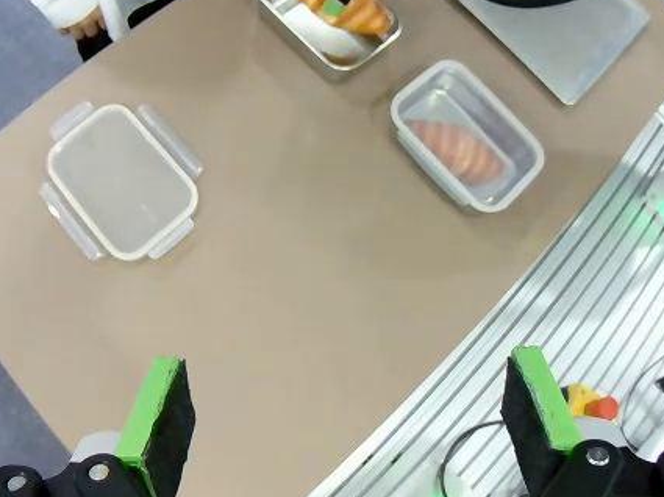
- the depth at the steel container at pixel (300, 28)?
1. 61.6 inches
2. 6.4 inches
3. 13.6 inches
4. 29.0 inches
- 4. 29.0 inches
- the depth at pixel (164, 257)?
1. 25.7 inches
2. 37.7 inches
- 1. 25.7 inches
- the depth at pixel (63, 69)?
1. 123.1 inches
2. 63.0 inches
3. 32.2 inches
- 2. 63.0 inches
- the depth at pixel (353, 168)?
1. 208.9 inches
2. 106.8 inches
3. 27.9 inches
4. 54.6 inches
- 3. 27.9 inches
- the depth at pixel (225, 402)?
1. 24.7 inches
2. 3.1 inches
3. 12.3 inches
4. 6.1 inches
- 1. 24.7 inches
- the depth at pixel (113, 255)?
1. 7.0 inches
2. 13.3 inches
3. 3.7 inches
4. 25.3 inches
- 4. 25.3 inches
